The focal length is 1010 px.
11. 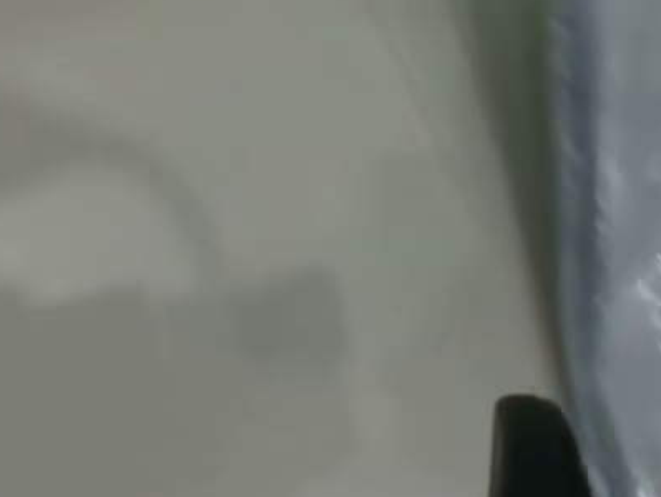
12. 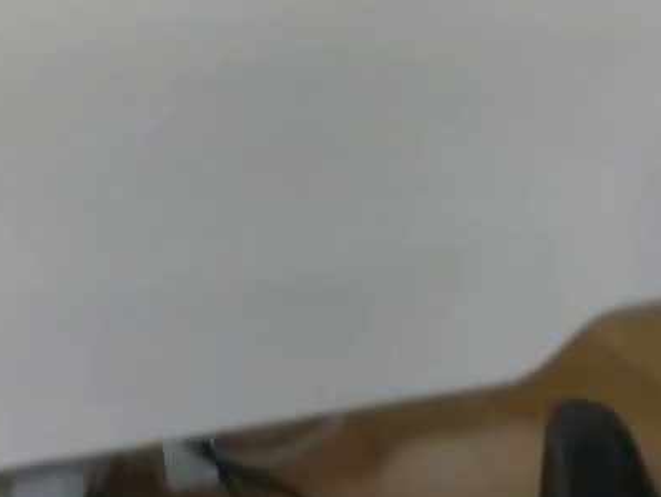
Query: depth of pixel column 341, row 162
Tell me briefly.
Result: About 18 in.
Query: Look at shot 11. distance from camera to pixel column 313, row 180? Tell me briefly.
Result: 10 in from the camera.
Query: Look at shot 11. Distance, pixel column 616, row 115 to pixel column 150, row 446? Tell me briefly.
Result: Somewhere around 6 in.
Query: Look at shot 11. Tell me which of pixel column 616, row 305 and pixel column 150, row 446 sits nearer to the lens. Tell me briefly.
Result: Pixel column 150, row 446 is closer.
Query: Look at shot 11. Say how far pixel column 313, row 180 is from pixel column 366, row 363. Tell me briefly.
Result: They're about 2 in apart.
